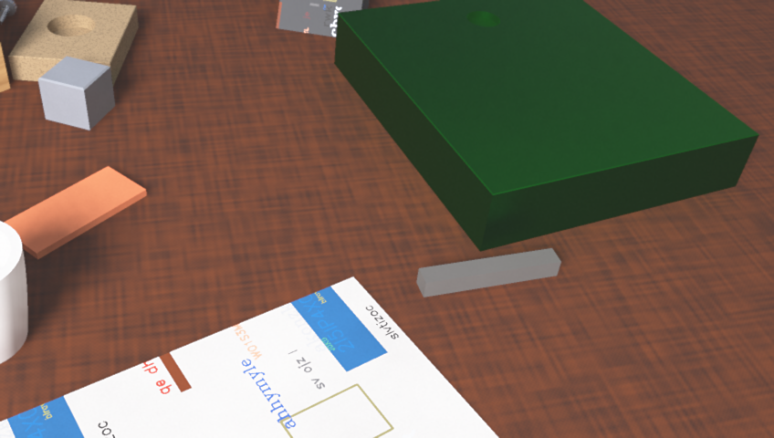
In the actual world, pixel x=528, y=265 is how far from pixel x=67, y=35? Roughly 33.8 centimetres
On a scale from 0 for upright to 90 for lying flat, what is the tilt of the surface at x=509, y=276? Roughly 0 deg
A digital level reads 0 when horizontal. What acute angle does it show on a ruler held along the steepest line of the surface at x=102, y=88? Roughly 90 deg
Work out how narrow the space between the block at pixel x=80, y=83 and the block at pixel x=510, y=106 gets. Roughly 14.6 centimetres
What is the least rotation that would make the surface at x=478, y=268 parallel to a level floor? Roughly 0 deg
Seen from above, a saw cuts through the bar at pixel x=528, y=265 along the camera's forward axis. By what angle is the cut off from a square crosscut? Roughly 18 deg
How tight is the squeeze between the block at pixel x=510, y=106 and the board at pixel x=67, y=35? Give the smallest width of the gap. Roughly 13.5 centimetres
